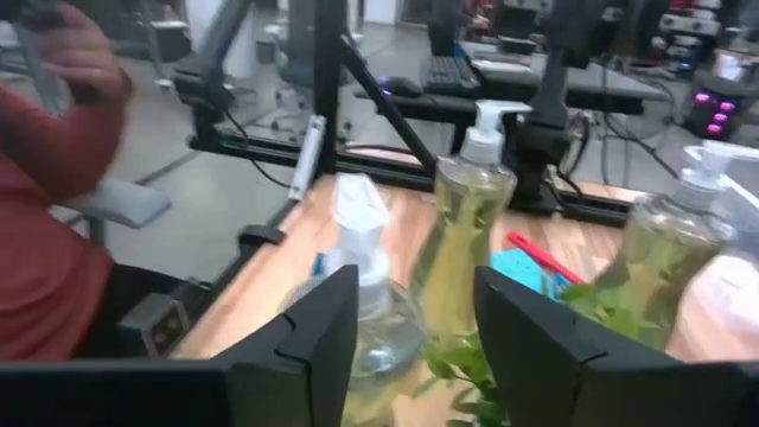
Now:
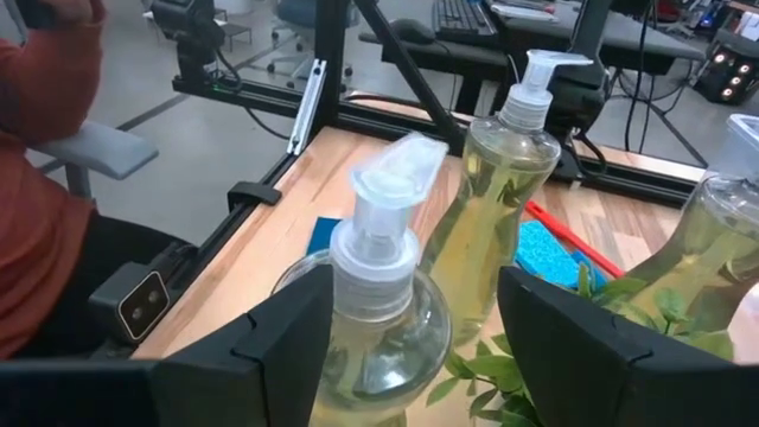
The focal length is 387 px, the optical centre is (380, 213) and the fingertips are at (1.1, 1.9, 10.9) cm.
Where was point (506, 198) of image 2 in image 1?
[476, 222]
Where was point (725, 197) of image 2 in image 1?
[649, 211]
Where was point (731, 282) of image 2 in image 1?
[670, 285]
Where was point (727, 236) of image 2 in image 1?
[659, 245]
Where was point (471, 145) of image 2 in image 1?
[440, 179]
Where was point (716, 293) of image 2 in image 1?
[660, 296]
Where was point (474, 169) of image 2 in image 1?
[446, 199]
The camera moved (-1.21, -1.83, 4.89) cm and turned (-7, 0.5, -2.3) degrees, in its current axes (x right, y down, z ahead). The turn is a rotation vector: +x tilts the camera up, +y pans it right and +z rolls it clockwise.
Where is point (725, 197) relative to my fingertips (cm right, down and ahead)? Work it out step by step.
Match in image 1: (649, 211)
Lens distortion: small
Corrected for the turn = (649, 211) rotated by (7, -0.5, 2.3) degrees = (647, 174)
Shift in x = 647 - 725 = -78 px
Pixels from centre = 647 - 380 = 267 px
Depth = (focal length · move right - pixels from centre · move ahead) / shift = (387 · (-1.21) - 267 · 4.89) / (-78) = (-468.27 - 1305.63) / (-78) = -1773.9 / (-78) = 22.7 cm
Right of the camera ≈ 20.5 cm
Down from the camera ≈ -1.0 cm
From the fingertips = (right, down, depth) - fingertips = (20.5, -1.0, 22.7) - (1.1, 1.9, 10.9) = (19.4, -2.9, 11.8) cm
Between the fingers? no
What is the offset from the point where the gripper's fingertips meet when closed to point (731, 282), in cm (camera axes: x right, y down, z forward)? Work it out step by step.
Match in image 1: (670, 285)
Lens distortion: small
Corrected for the turn = (670, 285) rotated by (7, -0.5, 2.3) degrees = (658, 248)
Shift in x = 658 - 731 = -73 px
Pixels from centre = 658 - 380 = 278 px
Depth = (focal length · move right - pixels from centre · move ahead) / shift = (387 · (-1.21) - 278 · 4.89) / (-73) = (-468.27 - 1359.42) / (-73) = -1827.69 / (-73) = 25.0 cm
Right of the camera ≈ 22.9 cm
Down from the camera ≈ 4.5 cm
From the fingertips = (right, down, depth) - fingertips = (22.9, 4.5, 25.0) - (1.1, 1.9, 10.9) = (21.8, 2.6, 14.1) cm
Between the fingers? no
